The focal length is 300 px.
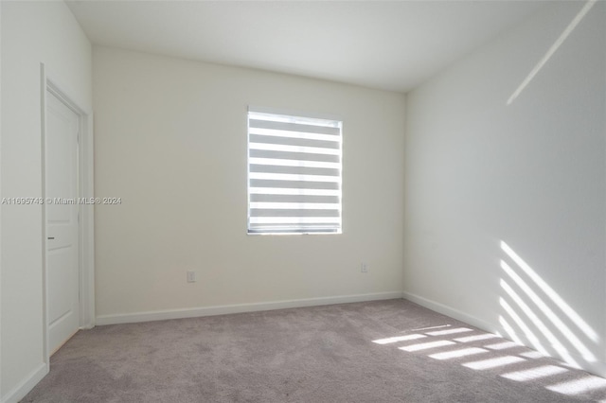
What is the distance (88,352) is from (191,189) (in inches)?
65.2

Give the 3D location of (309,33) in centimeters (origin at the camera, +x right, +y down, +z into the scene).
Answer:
(6, -154, 276)

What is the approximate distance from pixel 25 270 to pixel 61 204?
0.86m

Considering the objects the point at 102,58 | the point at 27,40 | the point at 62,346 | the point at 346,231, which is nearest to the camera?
the point at 27,40

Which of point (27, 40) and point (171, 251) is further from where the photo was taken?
point (171, 251)

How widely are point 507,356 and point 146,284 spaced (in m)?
3.32

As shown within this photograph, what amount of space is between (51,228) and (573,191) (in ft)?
13.1

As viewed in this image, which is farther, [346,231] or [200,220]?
[346,231]

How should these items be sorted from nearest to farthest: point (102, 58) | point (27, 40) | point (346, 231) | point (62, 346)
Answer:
point (27, 40), point (62, 346), point (102, 58), point (346, 231)

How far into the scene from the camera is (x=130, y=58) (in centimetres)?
308

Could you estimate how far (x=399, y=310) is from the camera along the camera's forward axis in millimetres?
3504

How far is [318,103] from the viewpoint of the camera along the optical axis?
3.73m

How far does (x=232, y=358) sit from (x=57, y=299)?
1.52m

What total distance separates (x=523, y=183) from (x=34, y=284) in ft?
12.3

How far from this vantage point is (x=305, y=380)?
1991 millimetres

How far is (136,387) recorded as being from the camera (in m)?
1.91

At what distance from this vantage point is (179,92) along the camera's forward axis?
3.21m

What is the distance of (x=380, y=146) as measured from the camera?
13.2 feet

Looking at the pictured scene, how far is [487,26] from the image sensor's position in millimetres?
2670

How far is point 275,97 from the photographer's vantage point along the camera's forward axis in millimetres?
3543

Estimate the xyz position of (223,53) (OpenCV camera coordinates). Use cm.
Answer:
(-82, -153, 312)

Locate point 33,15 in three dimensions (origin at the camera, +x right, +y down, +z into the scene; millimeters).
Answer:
(-1748, -1207, 1952)
